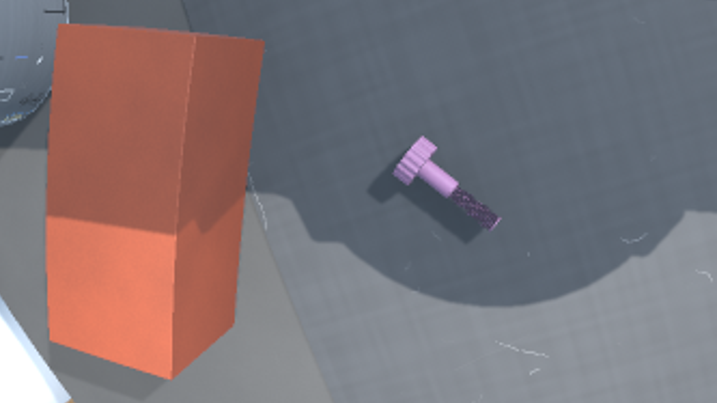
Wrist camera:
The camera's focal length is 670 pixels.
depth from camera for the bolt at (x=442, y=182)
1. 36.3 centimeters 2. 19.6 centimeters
2.
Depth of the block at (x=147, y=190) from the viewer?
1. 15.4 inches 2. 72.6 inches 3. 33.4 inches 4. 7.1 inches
4.
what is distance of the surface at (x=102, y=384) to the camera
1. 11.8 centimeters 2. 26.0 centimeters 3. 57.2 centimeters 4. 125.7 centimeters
2.
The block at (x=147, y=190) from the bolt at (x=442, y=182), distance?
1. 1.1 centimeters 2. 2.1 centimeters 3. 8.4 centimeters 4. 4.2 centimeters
3.
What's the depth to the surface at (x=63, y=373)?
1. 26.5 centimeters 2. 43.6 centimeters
1.
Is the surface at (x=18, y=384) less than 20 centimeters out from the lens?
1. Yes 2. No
2.
